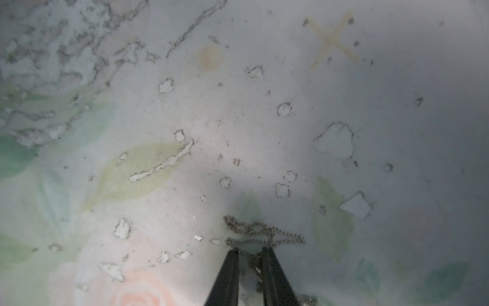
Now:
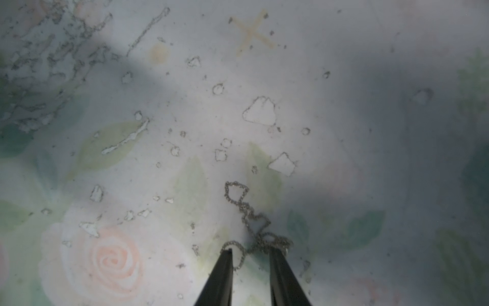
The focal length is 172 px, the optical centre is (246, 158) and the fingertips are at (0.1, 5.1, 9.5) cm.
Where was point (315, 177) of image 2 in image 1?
[393, 221]
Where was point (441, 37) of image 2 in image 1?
out of view
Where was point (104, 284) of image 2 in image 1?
out of view
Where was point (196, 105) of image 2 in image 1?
[255, 127]
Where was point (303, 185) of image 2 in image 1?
[379, 231]
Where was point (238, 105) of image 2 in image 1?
[307, 131]
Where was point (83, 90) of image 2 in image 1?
[106, 97]
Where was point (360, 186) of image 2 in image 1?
[444, 234]
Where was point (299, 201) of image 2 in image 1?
[373, 248]
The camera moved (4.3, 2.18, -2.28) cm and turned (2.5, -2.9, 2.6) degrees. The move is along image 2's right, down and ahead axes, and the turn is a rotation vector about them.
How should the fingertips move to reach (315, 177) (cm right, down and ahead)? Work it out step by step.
In image 1: (393, 221)
Lens distortion: small
With the camera's turn undone = (393, 221) rotated by (-2.5, 2.9, -2.6) degrees = (415, 225)
Parallax in x = 415 - 315 = 100 px
Pixels from centre = 415 - 246 = 169 px
Depth = (focal length · move right - pixels from centre · move ahead) / parallax = (172 · 4.3 - 169 · (-2.28)) / 100 = (739.6 - (-385.32)) / 100 = 1124.92 / 100 = 11.2 cm
Right of the camera = (x - centre x) · depth / focal length = (315 - 246) · 11.2 / 172 = 4.5 cm
Down from the camera = (y - centre y) · depth / focal length = (177 - 158) · 11.2 / 172 = 1.2 cm
From the fingertips = (right, down, depth) - fingertips = (4.5, 1.2, 11.2) - (0.1, 5.1, 9.5) = (4.4, -3.9, 1.7) cm
Between the fingers? no
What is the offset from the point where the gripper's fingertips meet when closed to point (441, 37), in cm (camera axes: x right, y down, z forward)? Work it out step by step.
In image 1: out of view, so can't triangulate
Depth by eye ≈ 10.6 cm
Right of the camera ≈ 12.1 cm
Down from the camera ≈ -7.0 cm
From the fingertips = (right, down, depth) - fingertips = (12.1, -7.0, 10.6) - (0.1, 5.1, 9.5) = (12.0, -12.1, 1.1) cm
Between the fingers? no
